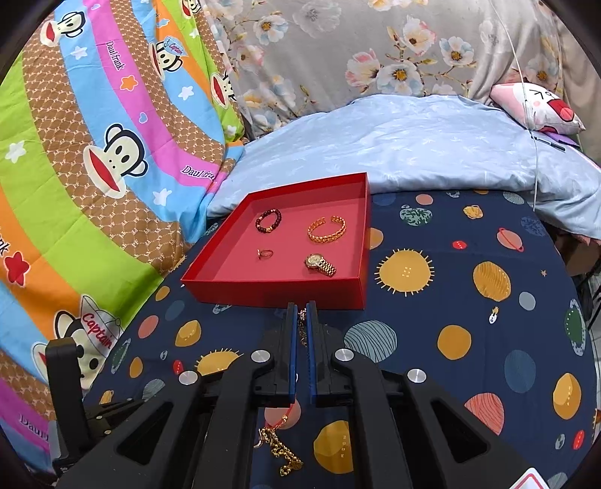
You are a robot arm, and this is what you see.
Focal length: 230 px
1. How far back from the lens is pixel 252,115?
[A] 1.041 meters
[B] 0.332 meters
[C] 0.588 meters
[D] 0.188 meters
A
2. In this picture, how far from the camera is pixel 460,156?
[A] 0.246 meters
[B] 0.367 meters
B
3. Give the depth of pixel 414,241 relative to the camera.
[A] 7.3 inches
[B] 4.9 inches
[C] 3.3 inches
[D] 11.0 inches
D
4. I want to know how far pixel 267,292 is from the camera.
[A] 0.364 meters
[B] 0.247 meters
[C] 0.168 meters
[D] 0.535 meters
B
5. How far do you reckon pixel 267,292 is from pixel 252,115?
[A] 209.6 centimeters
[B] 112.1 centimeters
B
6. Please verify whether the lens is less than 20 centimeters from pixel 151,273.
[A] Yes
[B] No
B
